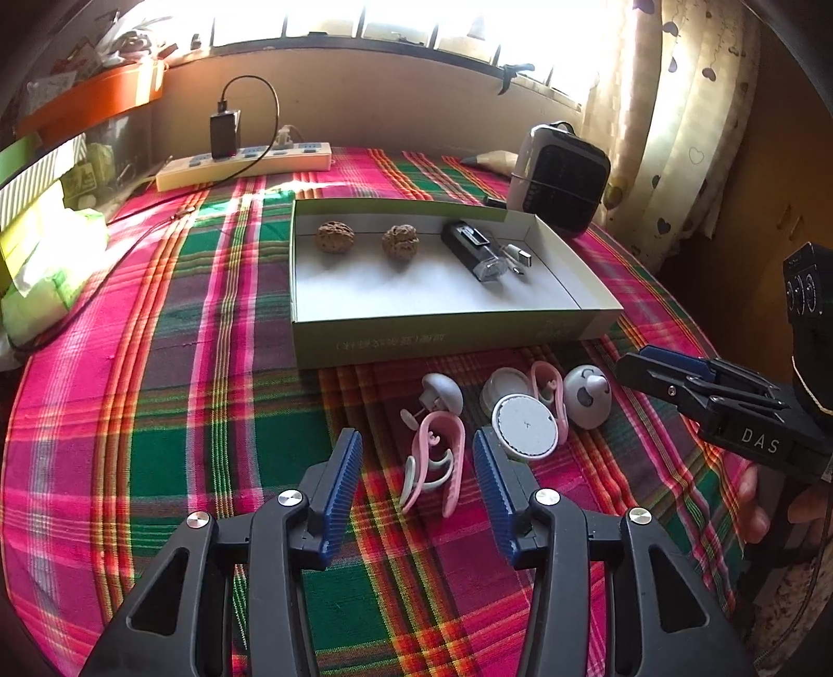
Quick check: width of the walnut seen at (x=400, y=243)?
2.7 centimeters.
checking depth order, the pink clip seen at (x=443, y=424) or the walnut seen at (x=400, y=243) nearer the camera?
The pink clip.
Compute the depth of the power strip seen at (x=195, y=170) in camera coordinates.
29.5 centimeters.
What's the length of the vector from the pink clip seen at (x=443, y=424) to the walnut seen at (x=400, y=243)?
14.3 centimeters.
